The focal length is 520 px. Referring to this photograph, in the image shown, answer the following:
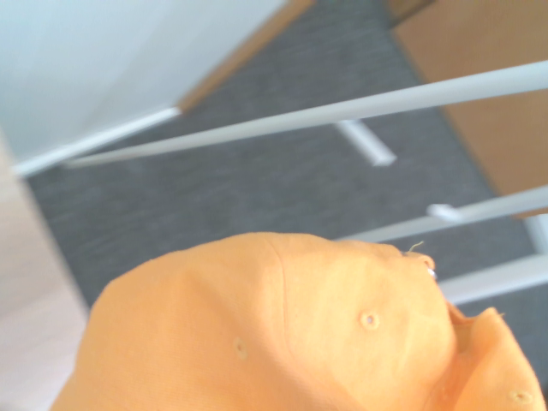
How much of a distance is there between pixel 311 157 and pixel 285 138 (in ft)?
0.350

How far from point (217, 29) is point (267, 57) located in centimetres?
67.3

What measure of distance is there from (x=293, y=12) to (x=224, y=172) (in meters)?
0.594

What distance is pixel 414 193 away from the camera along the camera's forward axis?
71.78 inches

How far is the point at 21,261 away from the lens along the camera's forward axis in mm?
462

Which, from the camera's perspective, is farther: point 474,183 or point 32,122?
point 474,183

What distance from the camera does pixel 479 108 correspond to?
5.952 feet

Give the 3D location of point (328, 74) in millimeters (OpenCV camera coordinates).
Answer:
(169, -399, 1648)

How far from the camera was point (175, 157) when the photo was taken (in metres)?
1.339

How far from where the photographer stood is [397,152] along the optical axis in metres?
1.795

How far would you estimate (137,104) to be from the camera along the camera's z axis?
3.667ft

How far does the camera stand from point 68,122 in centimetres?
99.8

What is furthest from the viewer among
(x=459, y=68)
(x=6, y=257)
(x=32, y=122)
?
(x=459, y=68)

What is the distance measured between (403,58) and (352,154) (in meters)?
0.445

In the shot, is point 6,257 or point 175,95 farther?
point 175,95

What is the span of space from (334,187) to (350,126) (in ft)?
3.652

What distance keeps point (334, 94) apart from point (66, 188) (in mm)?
861

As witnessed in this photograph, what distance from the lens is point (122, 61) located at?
80.8 cm

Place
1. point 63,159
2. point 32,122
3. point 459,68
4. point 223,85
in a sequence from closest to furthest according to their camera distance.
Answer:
point 32,122 → point 63,159 → point 223,85 → point 459,68

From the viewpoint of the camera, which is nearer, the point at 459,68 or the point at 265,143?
the point at 265,143

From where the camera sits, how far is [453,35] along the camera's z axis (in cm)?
168.4

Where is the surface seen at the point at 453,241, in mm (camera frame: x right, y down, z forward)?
(642, 146, 1882)

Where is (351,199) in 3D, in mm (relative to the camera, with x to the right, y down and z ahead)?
(243, -2, 1649)
